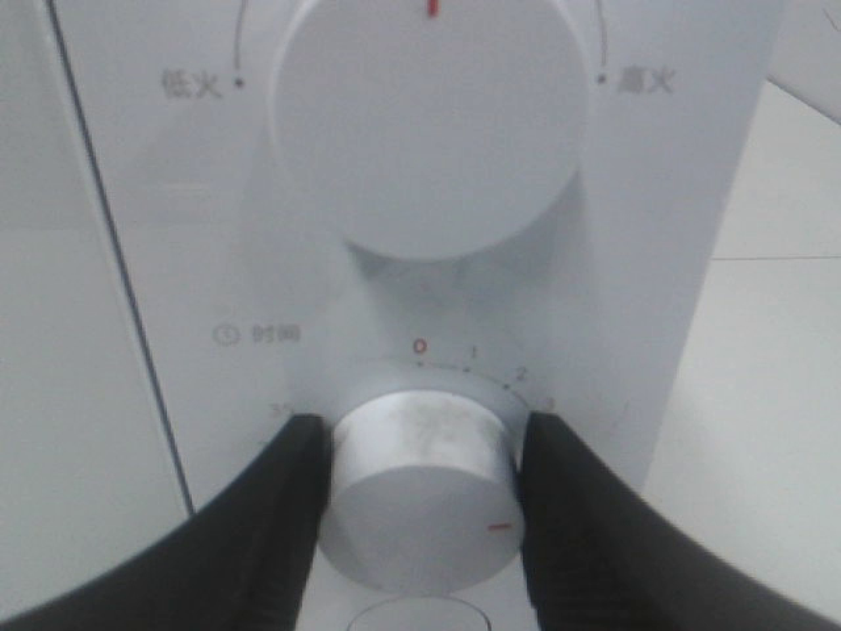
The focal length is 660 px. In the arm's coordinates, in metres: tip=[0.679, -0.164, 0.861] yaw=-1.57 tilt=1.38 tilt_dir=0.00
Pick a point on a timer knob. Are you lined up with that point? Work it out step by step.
Timer knob: at (422, 473)
Where the gripper would land if it went straight down: (422, 462)
Error right in the picture ≈ 0.000 m
Error up in the picture ≈ -0.012 m
Picture right, in the arm's axes = (cos(yaw), sin(yaw)) = (cos(-1.57), sin(-1.57)) = (0.001, -1.000)
Picture up, in the arm's axes = (-sin(yaw), cos(yaw)) = (1.000, 0.001)
Move = error right × picture right + error up × picture up = 0.000 × (0.001, -1.000) + (-0.012) × (1.000, 0.001) = (-0.012, 0.000) m
Goal = tip + move = (0.679, -0.164) + (-0.012, 0.000) = (0.667, -0.164) m
Length of the move = √((-0.012)² + 0.000²) = 0.012 m
Lined up (within 0.02 m)? 0.012 < 0.02, so yes
